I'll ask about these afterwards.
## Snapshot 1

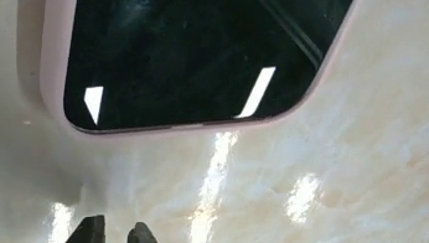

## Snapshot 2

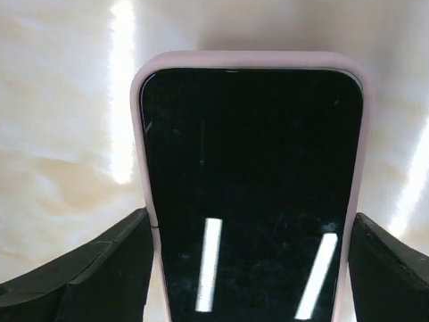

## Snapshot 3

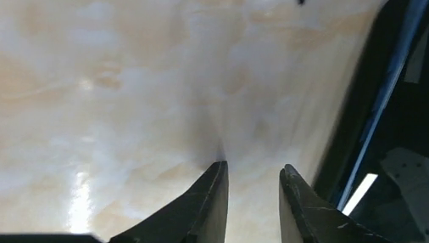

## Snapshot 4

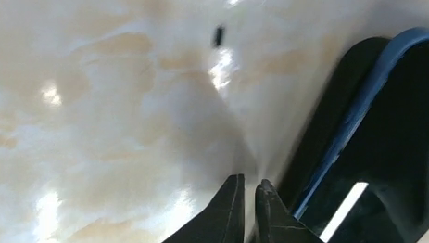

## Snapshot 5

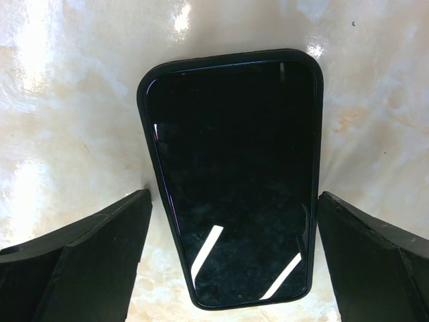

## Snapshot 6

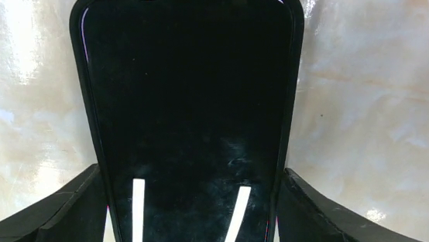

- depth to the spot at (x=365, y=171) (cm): 15.3
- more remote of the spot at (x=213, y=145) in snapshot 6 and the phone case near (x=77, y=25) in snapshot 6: spot at (x=213, y=145) in snapshot 6
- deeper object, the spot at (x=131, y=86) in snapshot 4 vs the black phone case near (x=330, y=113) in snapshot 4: black phone case near (x=330, y=113) in snapshot 4
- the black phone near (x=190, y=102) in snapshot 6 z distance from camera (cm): 12.1
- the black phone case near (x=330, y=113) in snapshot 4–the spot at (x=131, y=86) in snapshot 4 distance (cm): 6.9
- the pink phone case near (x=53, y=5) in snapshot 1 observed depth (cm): 10.5
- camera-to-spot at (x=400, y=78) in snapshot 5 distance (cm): 12.3
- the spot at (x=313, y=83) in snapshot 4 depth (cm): 13.7
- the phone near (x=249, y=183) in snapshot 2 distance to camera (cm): 12.7
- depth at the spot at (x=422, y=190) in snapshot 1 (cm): 25.4
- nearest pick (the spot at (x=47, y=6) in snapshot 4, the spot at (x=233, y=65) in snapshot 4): spot at (x=47, y=6) in snapshot 4
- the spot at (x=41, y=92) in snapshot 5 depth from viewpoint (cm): 12.8
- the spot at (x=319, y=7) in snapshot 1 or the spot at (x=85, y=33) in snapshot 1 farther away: spot at (x=319, y=7) in snapshot 1
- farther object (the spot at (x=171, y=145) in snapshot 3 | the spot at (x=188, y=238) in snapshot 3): spot at (x=171, y=145) in snapshot 3
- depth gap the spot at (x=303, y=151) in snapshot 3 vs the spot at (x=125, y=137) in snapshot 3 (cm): 2.3
